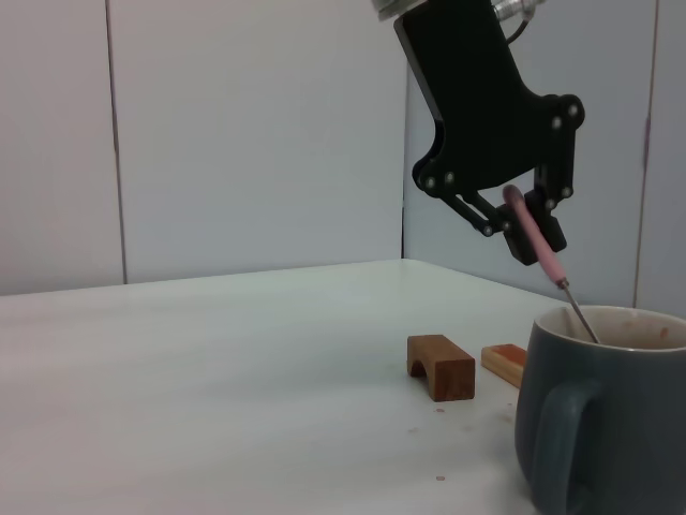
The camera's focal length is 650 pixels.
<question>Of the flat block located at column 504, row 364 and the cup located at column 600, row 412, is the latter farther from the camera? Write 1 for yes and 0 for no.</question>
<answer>0</answer>
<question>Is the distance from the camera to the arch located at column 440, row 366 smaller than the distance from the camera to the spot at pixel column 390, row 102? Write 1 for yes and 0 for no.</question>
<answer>1</answer>
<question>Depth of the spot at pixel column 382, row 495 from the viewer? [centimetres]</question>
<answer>The camera is 33.4cm from the spot at pixel column 382, row 495.</answer>
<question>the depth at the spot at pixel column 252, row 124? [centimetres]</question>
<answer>It's 85.4cm away.</answer>
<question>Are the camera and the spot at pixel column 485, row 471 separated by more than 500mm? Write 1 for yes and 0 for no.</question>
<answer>0</answer>
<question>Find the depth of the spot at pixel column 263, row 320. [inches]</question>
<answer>I'd say 25.9in.</answer>
